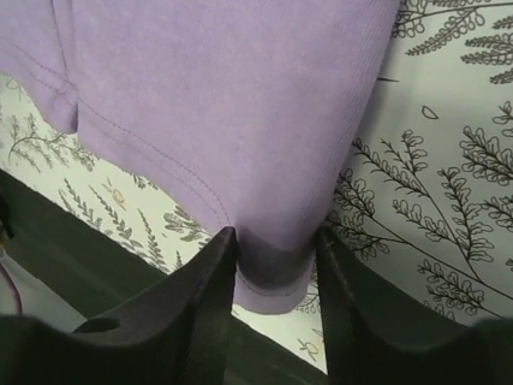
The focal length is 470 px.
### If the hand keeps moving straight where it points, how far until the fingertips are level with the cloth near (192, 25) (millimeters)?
39

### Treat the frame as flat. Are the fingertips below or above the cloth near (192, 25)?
below

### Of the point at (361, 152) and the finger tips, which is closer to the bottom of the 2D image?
the finger tips

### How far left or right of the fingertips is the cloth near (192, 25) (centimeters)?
left by 2.4

